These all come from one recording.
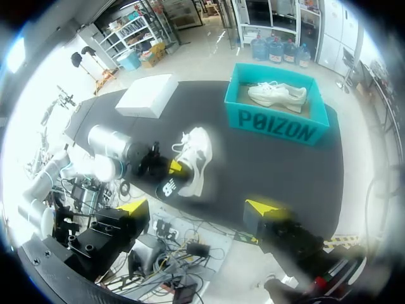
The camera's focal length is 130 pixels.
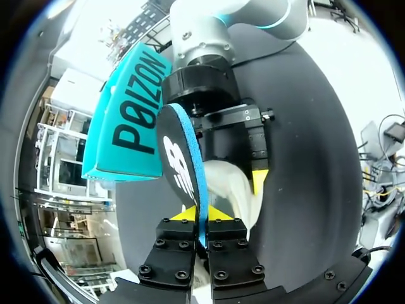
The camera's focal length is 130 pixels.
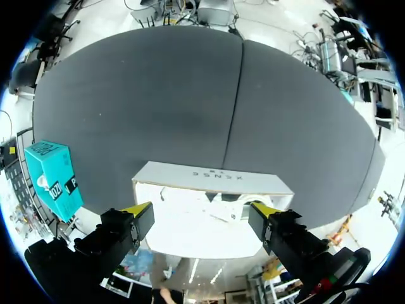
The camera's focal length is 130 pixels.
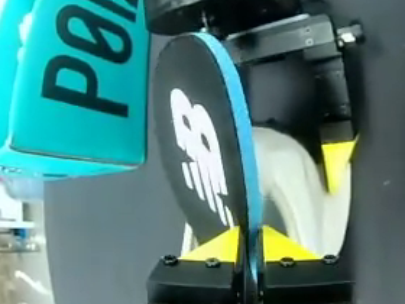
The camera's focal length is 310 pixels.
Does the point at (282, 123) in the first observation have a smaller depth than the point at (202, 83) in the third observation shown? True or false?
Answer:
false
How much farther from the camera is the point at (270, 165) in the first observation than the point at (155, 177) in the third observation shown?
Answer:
7.2 in
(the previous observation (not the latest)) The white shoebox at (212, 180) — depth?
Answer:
11.6 in
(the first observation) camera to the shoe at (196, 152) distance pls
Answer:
19.1 in
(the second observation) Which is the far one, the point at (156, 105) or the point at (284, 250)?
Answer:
the point at (156, 105)
